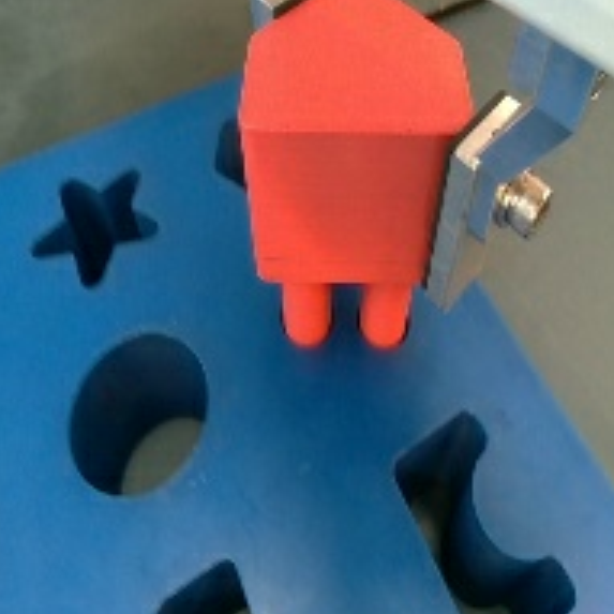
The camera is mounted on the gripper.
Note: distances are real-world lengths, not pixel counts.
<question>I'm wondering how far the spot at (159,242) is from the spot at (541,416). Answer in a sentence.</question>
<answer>The 3D distance between the spot at (541,416) and the spot at (159,242) comes to 14.2 centimeters.</answer>
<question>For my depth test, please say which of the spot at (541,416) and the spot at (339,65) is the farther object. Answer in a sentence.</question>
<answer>When the spot at (541,416) and the spot at (339,65) are compared by camera distance, the farther is the spot at (541,416).</answer>
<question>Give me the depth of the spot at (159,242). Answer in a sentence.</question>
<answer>The estimated depth of the spot at (159,242) from the camera is 19.1 centimeters.</answer>
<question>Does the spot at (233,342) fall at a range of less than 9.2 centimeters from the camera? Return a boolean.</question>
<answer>false</answer>
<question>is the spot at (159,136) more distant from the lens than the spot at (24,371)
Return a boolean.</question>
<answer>true</answer>
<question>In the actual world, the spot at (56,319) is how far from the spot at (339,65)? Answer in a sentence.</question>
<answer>In the real scene, the spot at (56,319) and the spot at (339,65) are separated by 11.9 centimeters, point to point.</answer>
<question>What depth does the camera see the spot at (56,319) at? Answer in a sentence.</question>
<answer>From the viewpoint of this photo, the spot at (56,319) is 17.7 centimeters away.</answer>
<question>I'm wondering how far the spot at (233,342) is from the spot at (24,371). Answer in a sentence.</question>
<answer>Measured in 3D, the distance from the spot at (24,371) to the spot at (233,342) is 6.7 centimeters.</answer>
